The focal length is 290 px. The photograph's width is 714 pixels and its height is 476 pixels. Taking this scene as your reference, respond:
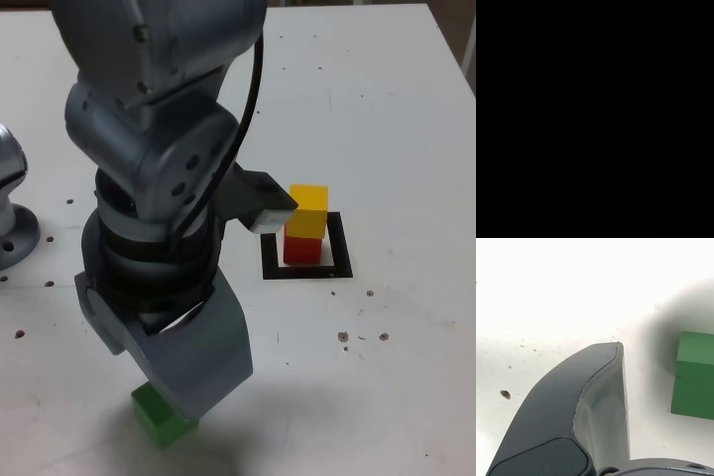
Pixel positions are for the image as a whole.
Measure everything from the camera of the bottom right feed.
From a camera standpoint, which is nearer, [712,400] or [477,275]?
[712,400]

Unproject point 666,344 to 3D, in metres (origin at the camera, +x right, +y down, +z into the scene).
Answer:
(0.050, -0.008, 0.199)

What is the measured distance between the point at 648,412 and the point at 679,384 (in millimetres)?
76

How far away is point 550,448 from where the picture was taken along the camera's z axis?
72 mm

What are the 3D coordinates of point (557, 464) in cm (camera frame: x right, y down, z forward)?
(-0.9, 2.5, 6.8)

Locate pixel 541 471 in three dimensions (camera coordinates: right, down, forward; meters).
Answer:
(-0.012, 0.027, 0.067)

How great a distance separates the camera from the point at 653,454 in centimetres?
25.8

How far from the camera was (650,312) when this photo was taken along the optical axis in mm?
190

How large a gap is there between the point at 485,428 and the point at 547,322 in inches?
6.21

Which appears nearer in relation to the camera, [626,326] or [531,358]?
[626,326]

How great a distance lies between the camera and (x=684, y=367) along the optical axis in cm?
15.8

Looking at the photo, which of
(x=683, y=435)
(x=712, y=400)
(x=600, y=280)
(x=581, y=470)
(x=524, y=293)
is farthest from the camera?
(x=683, y=435)

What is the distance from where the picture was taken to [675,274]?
17.3cm

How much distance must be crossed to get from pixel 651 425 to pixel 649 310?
0.338ft

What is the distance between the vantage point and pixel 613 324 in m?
0.20

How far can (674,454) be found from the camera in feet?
0.82

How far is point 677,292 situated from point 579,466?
5.56 inches

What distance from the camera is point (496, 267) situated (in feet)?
0.68

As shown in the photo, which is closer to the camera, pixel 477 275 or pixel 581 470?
pixel 581 470

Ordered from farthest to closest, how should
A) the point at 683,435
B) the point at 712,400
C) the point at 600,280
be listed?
the point at 683,435, the point at 600,280, the point at 712,400

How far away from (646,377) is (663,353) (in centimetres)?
2.4

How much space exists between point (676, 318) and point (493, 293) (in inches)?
5.25

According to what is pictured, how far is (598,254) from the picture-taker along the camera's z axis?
0.596 ft
